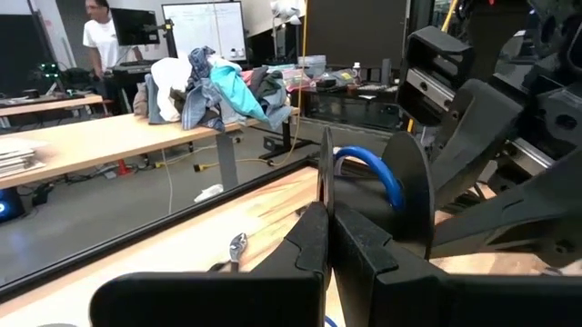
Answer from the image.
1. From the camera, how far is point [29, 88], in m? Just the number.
2.726
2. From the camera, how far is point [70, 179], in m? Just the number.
2.888
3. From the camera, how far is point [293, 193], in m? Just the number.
0.713
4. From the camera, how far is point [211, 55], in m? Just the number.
1.487
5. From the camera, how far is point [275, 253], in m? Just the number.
0.066
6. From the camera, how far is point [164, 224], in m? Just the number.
0.583
